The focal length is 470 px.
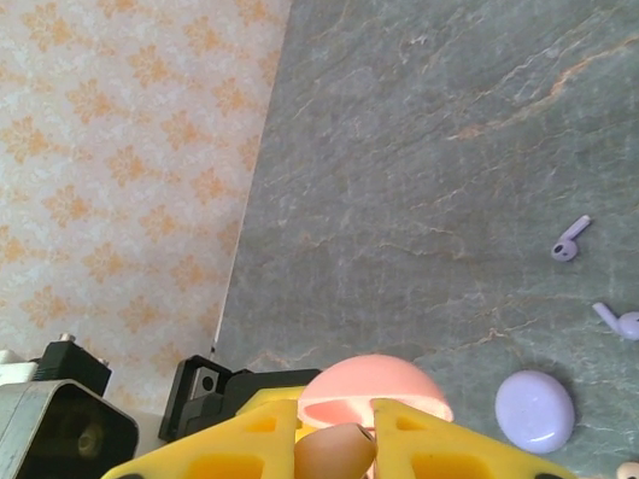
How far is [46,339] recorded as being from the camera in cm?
66.2

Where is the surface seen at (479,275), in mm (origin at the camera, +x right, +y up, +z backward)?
(122, -28, -354)

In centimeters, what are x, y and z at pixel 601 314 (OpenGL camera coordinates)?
(16.9, -4.5, -27.4)

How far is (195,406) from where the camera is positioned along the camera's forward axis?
0.175 m

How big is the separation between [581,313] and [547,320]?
0.074ft

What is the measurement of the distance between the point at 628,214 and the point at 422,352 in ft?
0.609

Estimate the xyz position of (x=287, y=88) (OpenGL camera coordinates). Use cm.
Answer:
(-4.4, 20.9, -65.7)

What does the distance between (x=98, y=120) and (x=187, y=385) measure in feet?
1.843

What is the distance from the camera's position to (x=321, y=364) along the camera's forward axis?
493mm

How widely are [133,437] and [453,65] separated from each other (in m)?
0.383

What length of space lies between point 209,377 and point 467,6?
38.0cm

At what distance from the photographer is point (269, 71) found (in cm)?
77.1

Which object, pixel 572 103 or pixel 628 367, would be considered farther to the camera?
pixel 572 103

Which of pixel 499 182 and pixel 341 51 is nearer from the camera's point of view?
pixel 499 182

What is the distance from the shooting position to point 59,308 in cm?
66.4

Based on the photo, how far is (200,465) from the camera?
70 mm

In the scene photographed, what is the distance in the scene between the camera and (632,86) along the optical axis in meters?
0.285

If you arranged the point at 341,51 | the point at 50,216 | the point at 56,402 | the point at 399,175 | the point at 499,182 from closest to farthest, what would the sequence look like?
1. the point at 56,402
2. the point at 499,182
3. the point at 399,175
4. the point at 341,51
5. the point at 50,216

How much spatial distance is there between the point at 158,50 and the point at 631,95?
603mm

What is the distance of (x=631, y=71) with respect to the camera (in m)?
0.287

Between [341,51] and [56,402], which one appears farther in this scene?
[341,51]

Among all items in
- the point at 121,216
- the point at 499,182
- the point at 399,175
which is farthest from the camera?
the point at 121,216

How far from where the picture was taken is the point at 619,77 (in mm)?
293
